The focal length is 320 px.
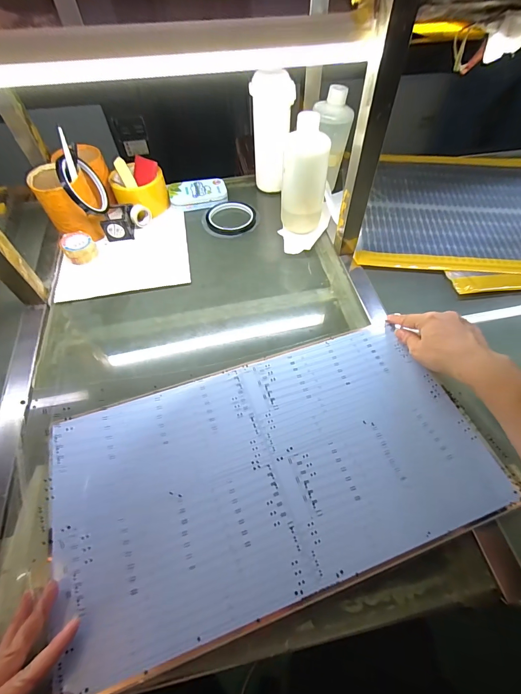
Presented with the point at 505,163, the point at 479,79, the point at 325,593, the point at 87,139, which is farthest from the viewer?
the point at 479,79

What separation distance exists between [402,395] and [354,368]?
2.67 inches

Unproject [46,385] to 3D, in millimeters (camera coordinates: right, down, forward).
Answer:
(-282, 53, 426)

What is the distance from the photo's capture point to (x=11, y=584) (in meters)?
0.309

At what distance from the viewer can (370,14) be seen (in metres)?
0.346

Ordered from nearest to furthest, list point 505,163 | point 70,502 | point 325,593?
point 325,593
point 70,502
point 505,163

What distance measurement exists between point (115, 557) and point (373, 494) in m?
0.268

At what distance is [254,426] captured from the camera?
1.235 feet

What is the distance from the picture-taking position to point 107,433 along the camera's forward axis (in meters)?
0.343

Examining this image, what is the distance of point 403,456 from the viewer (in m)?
0.344

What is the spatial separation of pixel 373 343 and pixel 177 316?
11.42 inches

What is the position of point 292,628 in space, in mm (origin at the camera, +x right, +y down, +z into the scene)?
(29, 256, 271)

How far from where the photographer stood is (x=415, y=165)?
2.405ft

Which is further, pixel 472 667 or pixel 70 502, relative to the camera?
pixel 472 667

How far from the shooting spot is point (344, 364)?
422mm

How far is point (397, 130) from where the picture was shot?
177.9 centimetres

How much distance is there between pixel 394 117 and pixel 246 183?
1565 millimetres

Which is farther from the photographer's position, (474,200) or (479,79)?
(479,79)

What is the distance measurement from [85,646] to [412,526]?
1.057 ft

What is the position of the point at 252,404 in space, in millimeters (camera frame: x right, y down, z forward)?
(-9, 73, 392)

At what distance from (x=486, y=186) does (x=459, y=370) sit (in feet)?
1.929

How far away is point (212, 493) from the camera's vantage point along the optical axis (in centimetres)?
33.6
